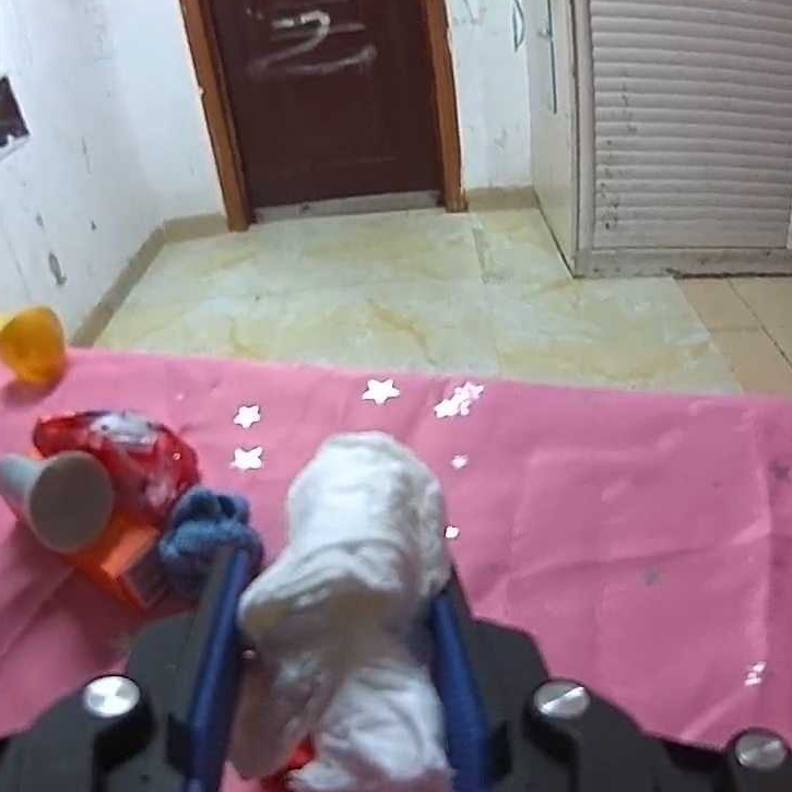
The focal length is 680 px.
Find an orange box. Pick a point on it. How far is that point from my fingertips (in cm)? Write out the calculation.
Where the fingertips would meet: at (339, 600), depth ~ 12.9 cm
Orange box: at (117, 562), depth ~ 21.3 cm
Forward = object depth - fingertip depth = 21.3 - 12.9 = 8.4 cm
Right of the fingertips ~ -7.3 cm
Down from the fingertips ~ 1.3 cm
Distance = sqrt(forward**2 + right**2 + down**2) = sqrt(8.4**2 + (-7.3)**2 + 1.3**2) = 11.2 cm
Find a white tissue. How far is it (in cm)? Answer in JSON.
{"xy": [330, 621], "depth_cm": 9.8}
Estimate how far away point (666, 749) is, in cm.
6.8
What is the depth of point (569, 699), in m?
0.076
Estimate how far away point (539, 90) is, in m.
1.896
